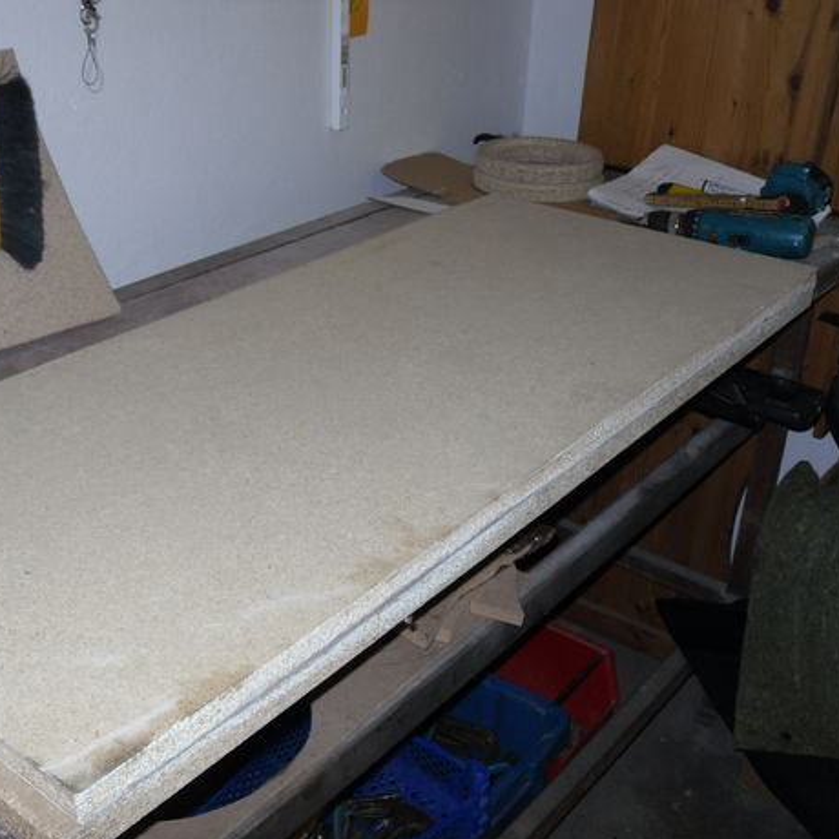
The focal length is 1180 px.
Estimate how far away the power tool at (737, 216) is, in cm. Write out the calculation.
Edges: (651, 192), (826, 217)
True size across the line of sight: about 26.6 cm
Size in the image = sqrt((826 - 651)^2 + (217 - 192)^2) = 177 px
Distance from the camera = focal length * true size / size in the image = 1180 * 26.6 / 177 = 177.3 cm
